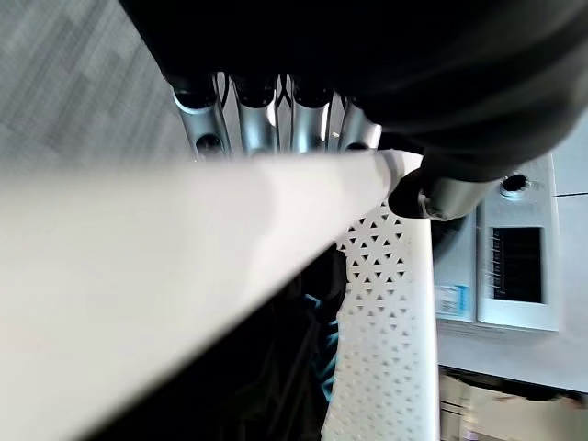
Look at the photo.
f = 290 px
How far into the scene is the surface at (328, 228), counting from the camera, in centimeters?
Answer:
8.8 cm.
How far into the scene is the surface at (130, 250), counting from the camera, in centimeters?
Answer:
4.6 cm.
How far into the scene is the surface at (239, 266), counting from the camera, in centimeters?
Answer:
6.3 cm.
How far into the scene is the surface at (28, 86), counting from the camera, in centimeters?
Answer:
51.7 cm.
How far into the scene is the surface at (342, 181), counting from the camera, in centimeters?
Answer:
9.1 cm.
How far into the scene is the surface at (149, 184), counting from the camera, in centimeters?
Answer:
4.7 cm.
